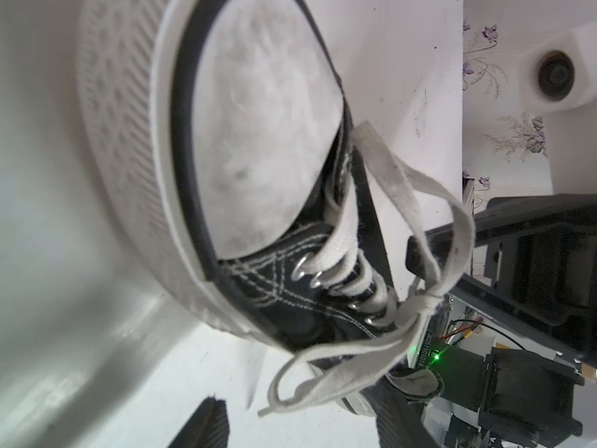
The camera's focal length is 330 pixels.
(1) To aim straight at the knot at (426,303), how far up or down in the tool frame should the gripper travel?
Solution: 0.4 cm up in the tool frame.
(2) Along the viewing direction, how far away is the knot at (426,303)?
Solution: 12.9 cm, roughly.
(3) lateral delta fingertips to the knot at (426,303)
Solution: I'd say 4.8 cm to the right.
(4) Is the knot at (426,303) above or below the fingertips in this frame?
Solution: The knot at (426,303) appears above the fingertips in the frame.
